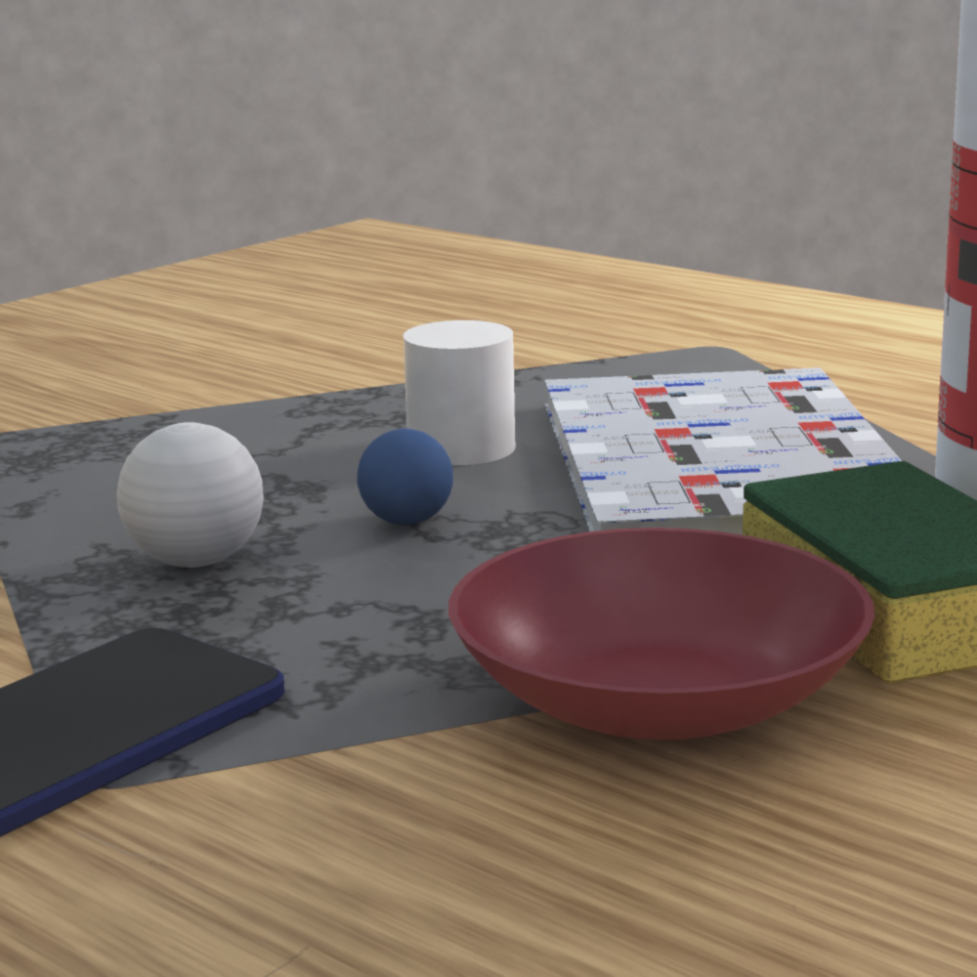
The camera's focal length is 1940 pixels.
Query: Quick one: the cylinder near (462, 388) or the bowl near (660, 628), which is farther out from the camera?
[1] the cylinder [2] the bowl
Result: [1] the cylinder
Query: Estimate how far from the lens the book near (700, 442) is.
[1] 0.856 meters [2] 0.430 meters [3] 0.216 meters [4] 0.108 meters
Result: [1] 0.856 meters
Query: The ball near (404, 477) is how far from the camera?
[1] 0.781 meters [2] 0.290 meters [3] 1.281 meters [4] 0.476 meters
Result: [1] 0.781 meters
Query: Measure how far pixel (920, 215) and the ball near (404, 477) are from each other.
[1] 1.374 meters [2] 3.371 meters [3] 5.279 meters [4] 2.152 meters
Result: [2] 3.371 meters
Query: is the camera less than 0.63 meters away from pixel (670, 378)
[1] Yes [2] No
Result: [2] No
Query: Tell me if pixel (187, 508) is beyond 1.8 meters from the camera.
[1] No [2] Yes
Result: [1] No
Query: Not the pixel distance, the real one: how far is the book near (700, 442) from the bowl near (660, 628)?
[1] 0.556 meters [2] 0.191 meters [3] 0.326 meters
Result: [2] 0.191 meters
Query: Now determine: pixel (557, 216) or pixel (964, 607), which is farther from the camera?
[1] pixel (557, 216) [2] pixel (964, 607)
Result: [1] pixel (557, 216)
